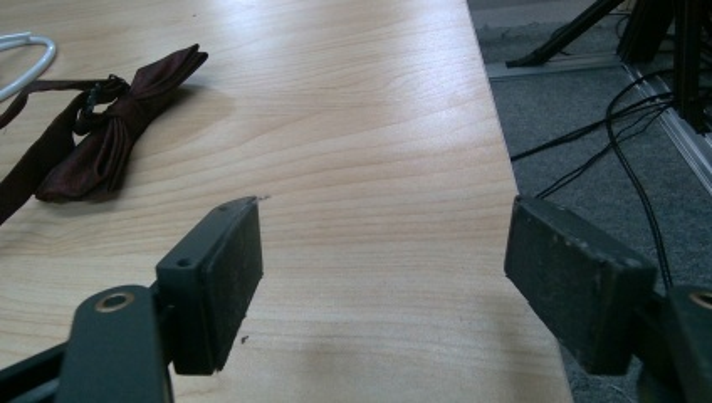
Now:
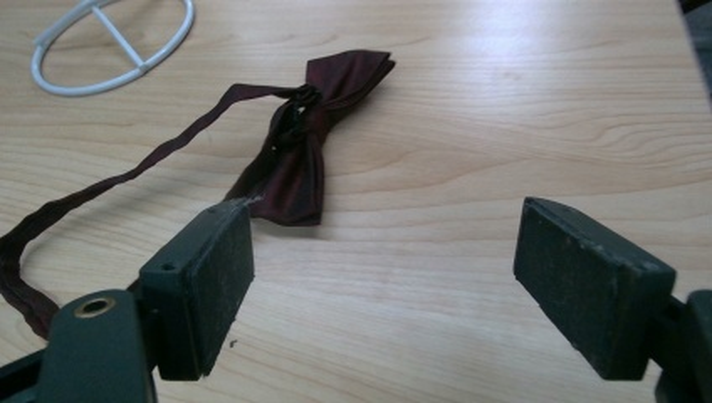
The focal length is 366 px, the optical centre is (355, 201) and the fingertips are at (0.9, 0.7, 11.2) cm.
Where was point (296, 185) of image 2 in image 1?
[95, 164]
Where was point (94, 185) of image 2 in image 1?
out of view
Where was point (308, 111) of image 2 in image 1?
[117, 101]
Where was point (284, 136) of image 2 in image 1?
[78, 119]
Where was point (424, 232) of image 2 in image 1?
[214, 187]
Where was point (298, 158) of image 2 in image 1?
[100, 141]
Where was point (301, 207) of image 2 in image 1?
[92, 180]
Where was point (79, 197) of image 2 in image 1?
out of view
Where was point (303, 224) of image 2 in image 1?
[95, 197]
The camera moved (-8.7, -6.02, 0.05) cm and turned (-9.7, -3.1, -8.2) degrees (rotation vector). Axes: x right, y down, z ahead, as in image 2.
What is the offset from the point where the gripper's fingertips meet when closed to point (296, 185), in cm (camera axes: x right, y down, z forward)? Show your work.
Same point in image 1: (95, 164)
Lens distortion: small
With the camera's turn undone = (95, 164) rotated by (9.7, 3.1, 8.2) degrees = (126, 66)
Parallax in x = 126 - 296 = -170 px
Pixels from centre = 126 - 355 = -229 px
Depth = (focal length * move right - pixels from centre * move ahead) / parallax = (366 * (-8.7) - (-229) * 0.05) / (-170) = (-3184.2 - (-11.45)) / (-170) = -3172.75 / (-170) = 18.7 cm
Right of the camera = (x - centre x) * depth / focal length = (296 - 355) * 18.7 / 366 = -3.0 cm
Down from the camera = (y - centre y) * depth / focal length = (185 - 201) * 18.7 / 366 = -0.8 cm
From the fingertips = (right, down, depth) - fingertips = (-3.0, -0.8, 18.7) - (0.9, 0.7, 11.2) = (-3.9, -1.5, 7.5) cm
Between the fingers? no
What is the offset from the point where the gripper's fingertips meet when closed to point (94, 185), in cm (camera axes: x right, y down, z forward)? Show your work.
Same point in image 1: out of view, so can't triangulate
Depth by eye ≈ 20.3 cm
Right of the camera = (x - centre x) * depth / focal length = (94 - 355) * 20.3 / 366 = -14.5 cm
Down from the camera = (y - centre y) * depth / focal length = (185 - 201) * 20.3 / 366 = -0.9 cm
From the fingertips = (right, down, depth) - fingertips = (-14.5, -0.9, 20.3) - (0.9, 0.7, 11.2) = (-15.4, -1.6, 9.1) cm
Between the fingers? no
